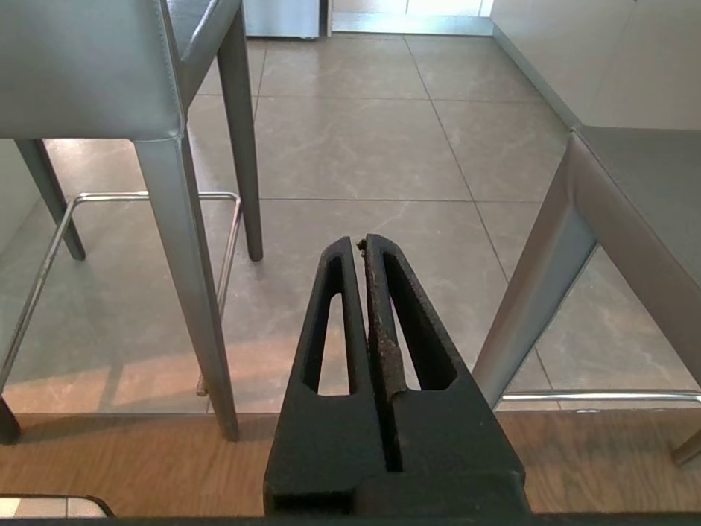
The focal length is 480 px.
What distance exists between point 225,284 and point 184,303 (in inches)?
19.02

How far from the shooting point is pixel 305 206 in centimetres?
127.0

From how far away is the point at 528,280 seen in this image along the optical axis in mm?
467

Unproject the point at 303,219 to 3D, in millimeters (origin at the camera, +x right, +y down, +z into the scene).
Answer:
(-119, -112, 1227)

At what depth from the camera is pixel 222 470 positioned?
2.467 ft

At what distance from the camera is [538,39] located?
5.775ft

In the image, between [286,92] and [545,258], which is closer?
[545,258]

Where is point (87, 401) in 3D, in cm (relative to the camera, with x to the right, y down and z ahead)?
(-46.0, 24.4, 81.4)

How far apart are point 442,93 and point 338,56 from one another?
20.35 inches

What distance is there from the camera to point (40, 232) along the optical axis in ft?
3.676

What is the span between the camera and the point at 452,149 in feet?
4.996

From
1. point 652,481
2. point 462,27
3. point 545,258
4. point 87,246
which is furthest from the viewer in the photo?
point 462,27

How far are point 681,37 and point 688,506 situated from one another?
0.959 metres

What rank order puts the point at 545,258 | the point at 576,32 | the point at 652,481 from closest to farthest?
the point at 545,258 < the point at 652,481 < the point at 576,32

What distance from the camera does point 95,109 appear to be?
1.260 ft

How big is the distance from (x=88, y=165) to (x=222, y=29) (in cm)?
97.7

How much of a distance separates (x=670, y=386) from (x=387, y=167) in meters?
0.870

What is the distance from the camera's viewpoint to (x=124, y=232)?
1144mm

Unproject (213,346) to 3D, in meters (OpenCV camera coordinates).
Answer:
(-0.177, 0.108, 0.613)

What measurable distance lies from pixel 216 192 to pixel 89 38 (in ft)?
2.996

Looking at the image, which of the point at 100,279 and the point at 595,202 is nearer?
the point at 595,202

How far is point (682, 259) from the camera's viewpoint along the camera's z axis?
281 mm

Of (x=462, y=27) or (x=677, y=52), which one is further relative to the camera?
(x=462, y=27)
